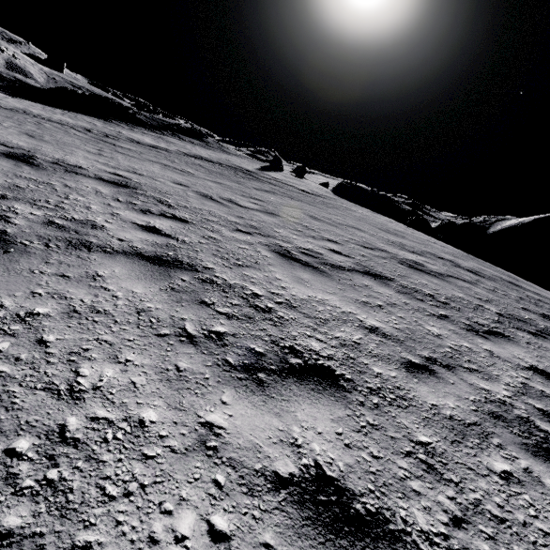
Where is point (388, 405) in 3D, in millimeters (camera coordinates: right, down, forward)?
(896, 1039, 2401)

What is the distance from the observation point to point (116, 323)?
2.29m

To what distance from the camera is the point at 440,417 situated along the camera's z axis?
2.48 m

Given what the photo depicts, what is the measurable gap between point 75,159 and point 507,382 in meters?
9.89

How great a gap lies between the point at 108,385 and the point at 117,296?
1.07m

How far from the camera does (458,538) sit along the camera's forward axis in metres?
1.58

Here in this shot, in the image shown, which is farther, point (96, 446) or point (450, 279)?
point (450, 279)

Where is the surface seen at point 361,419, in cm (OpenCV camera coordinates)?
(62, 103, 217)

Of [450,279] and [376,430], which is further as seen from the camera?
[450,279]

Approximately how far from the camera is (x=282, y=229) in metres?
7.51

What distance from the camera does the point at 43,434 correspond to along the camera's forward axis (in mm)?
1400

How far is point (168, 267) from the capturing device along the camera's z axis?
3.47 meters

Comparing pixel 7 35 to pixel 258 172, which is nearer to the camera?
pixel 258 172

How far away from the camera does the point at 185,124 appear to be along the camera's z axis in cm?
4068

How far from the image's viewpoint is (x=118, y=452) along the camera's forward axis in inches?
56.3

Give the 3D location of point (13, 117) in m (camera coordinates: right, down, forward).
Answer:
(-10.15, -6.10, 11.49)

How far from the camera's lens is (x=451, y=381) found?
3087mm

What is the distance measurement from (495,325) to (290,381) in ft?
15.9

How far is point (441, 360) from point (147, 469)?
3229 mm

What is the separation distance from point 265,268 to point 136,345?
2.55 metres

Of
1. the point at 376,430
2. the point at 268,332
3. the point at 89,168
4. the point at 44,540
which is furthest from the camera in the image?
the point at 89,168

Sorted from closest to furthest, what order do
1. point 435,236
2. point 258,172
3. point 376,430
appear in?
1. point 376,430
2. point 258,172
3. point 435,236

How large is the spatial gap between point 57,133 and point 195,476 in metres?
13.9
